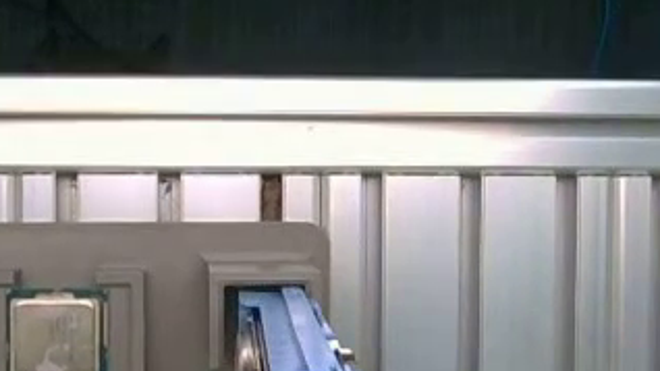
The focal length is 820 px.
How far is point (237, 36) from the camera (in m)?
1.135
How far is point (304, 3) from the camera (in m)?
1.140
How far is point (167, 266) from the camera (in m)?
0.313
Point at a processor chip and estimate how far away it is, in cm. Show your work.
Location: (55, 328)
Opposite edges: (9, 338), (102, 338)
Apparent size = 102 - 9 = 93 px
Real size ≈ 3.4 cm
Depth = focal length × real size / apparent size = 820 × 3.4 / 93 = 30.0 cm
